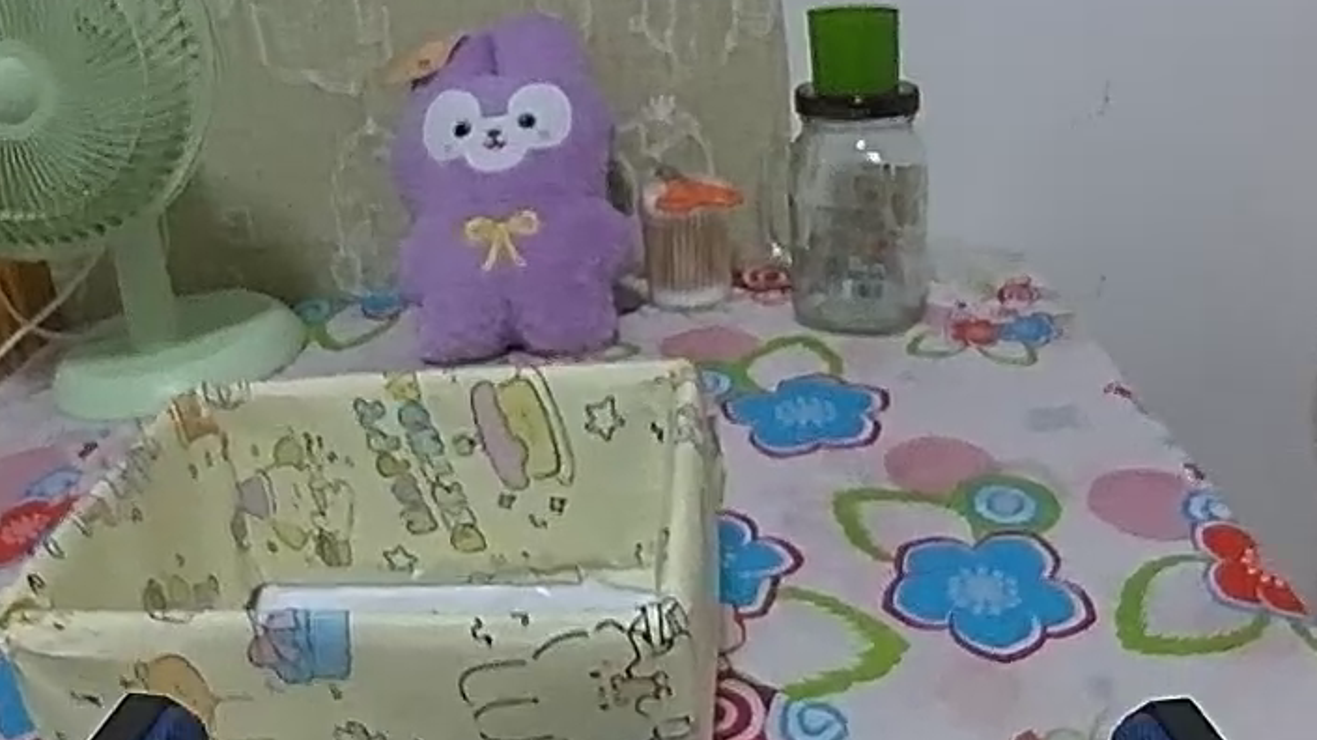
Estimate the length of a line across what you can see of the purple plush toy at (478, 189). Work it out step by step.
Actual size ≈ 12.2 cm
Endpoints: (403, 195), (606, 180)
Size in pixels = √((606 - 403)² + (195 - 180)²) = 204 px
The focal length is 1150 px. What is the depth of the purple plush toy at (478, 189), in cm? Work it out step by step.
Depth = focal length × actual size / size in pixels = 1150 × 12.2 / 204 = 68.8 cm
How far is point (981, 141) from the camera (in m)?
0.76
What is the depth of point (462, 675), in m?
0.27
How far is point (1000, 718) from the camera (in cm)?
35.5
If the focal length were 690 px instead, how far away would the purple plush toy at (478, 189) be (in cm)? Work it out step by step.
Depth = focal length × actual size / size in pixels = 690 × 12.2 / 204 = 41.3 cm
